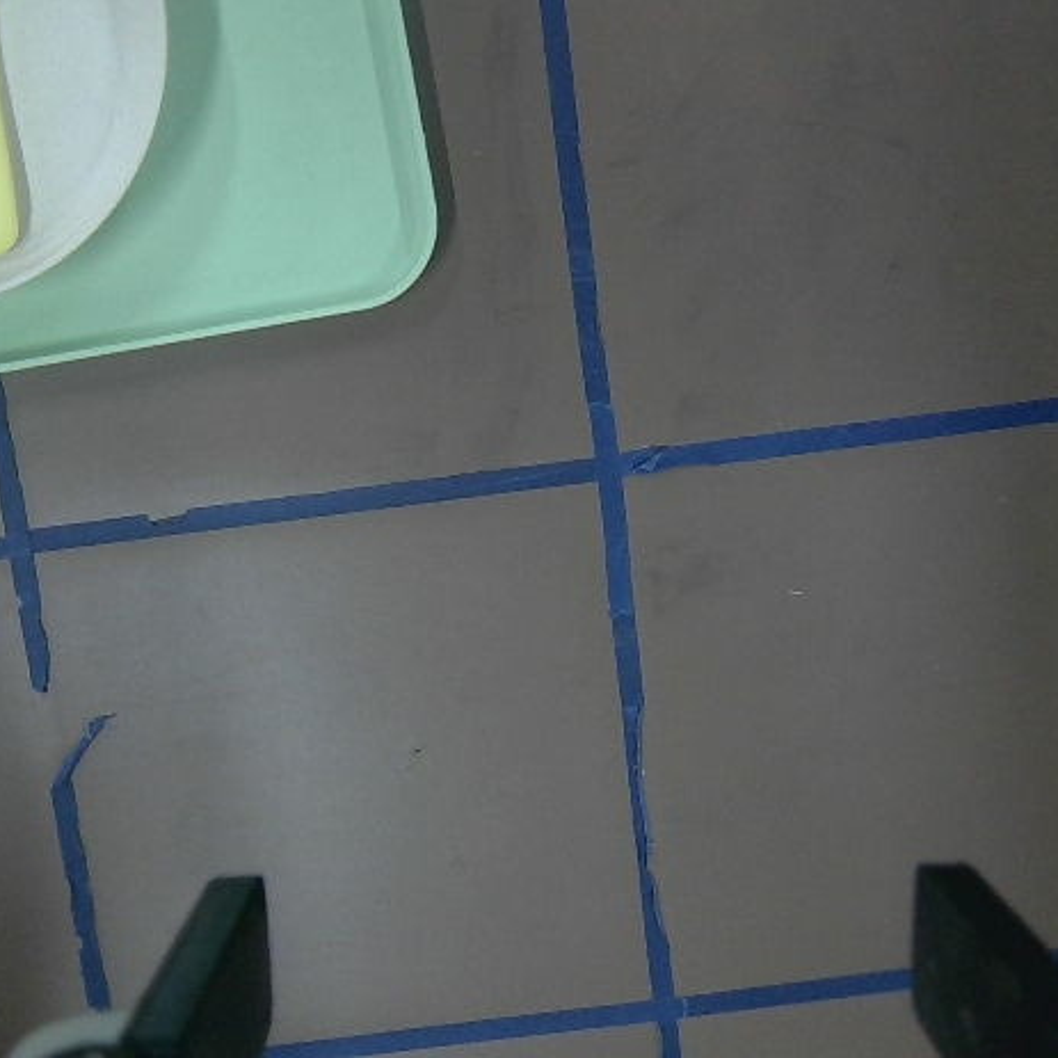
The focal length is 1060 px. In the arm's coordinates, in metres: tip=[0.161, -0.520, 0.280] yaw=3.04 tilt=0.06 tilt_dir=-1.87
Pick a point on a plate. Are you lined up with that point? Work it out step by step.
Plate: pixel (81, 23)
Spot straight below the gripper: (533, 619)
Error right in the image ≈ -0.170 m
Error up in the image ≈ 0.238 m
Image right, in the arm's axes = (cos(yaw), sin(yaw)) = (cos(3.04), sin(3.04)) = (-0.995, 0.101)
Image up, in the arm's axes = (-sin(yaw), cos(yaw)) = (-0.101, -0.995)
Move = error right × image right + error up × image up = -0.170 × (-0.995, 0.101) + 0.238 × (-0.101, -0.995) = (0.145, -0.254) m
Target = tip + move = (0.161, -0.520) + (0.145, -0.254) = (0.306, -0.774) m
Distance to move = √(0.145² + (-0.254)²) = 0.292 m
Lined up (within 0.02 m)? 0.292 ≥ 0.02, so no
